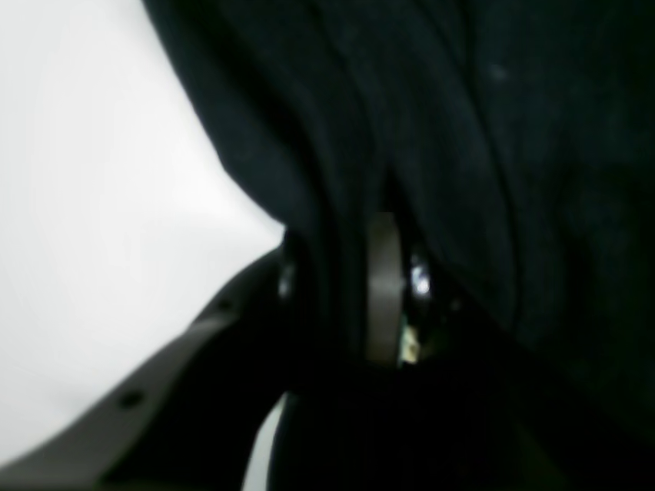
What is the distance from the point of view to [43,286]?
195mm

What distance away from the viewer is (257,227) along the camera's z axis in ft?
0.520

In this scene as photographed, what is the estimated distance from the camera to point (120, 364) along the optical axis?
199mm

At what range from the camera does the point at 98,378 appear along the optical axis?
207mm
